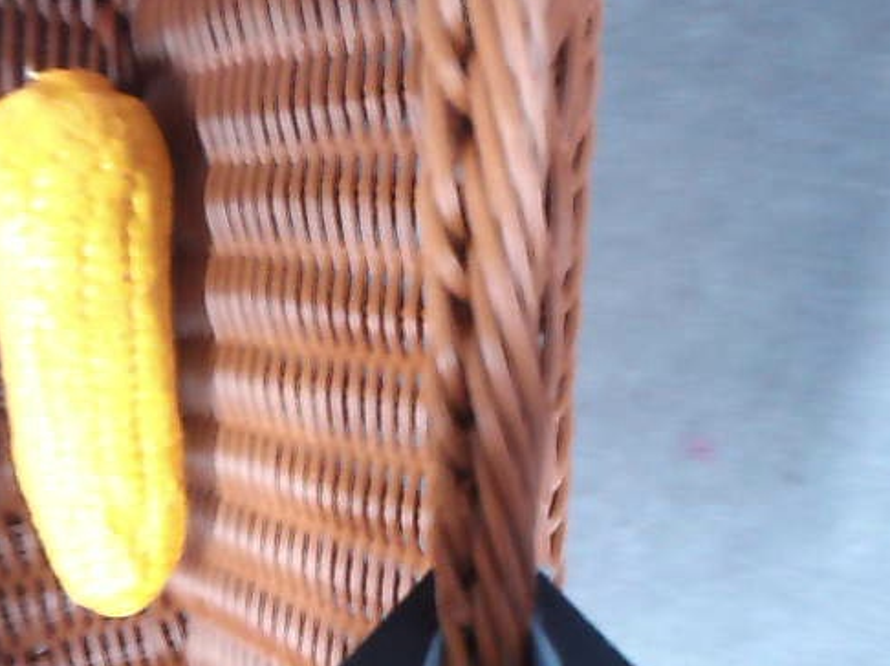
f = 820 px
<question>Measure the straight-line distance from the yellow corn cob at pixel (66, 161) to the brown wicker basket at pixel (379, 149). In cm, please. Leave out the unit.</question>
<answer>7.8</answer>
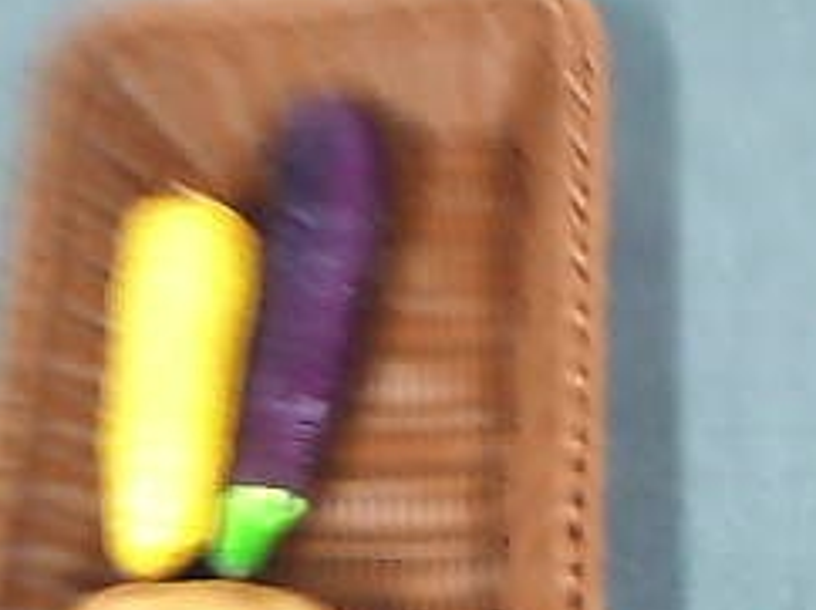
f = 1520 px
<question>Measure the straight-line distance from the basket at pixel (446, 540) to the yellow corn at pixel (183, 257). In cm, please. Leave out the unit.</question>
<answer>12.6</answer>
